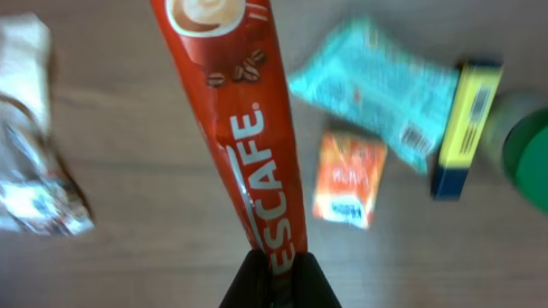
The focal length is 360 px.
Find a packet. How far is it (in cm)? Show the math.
Position in the image: (370, 83)
Endpoints: (320, 48), (445, 126)
Size in the image = sqrt((445 - 320)**2 + (126 - 48)**2) = 147 px
Physical size ~ 11.0 cm
Depth = focal length * physical size / size in the image = 360 * 11.0 / 147 = 26.9 cm
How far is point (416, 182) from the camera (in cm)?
31.1
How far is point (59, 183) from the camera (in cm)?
36.3
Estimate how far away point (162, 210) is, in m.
0.370
